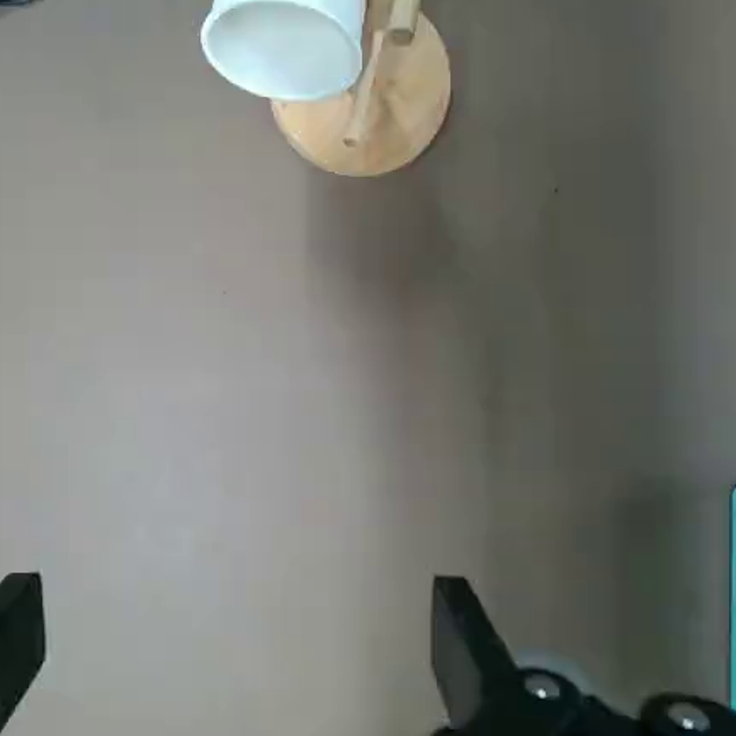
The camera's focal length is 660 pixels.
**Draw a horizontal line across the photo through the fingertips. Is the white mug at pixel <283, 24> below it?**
no

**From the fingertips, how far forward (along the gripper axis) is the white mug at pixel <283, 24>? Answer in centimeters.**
22.8 cm

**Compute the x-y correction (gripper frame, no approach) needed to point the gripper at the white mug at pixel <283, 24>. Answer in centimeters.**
0.8 cm to the right, 21.2 cm up

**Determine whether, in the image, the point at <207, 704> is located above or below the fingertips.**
below

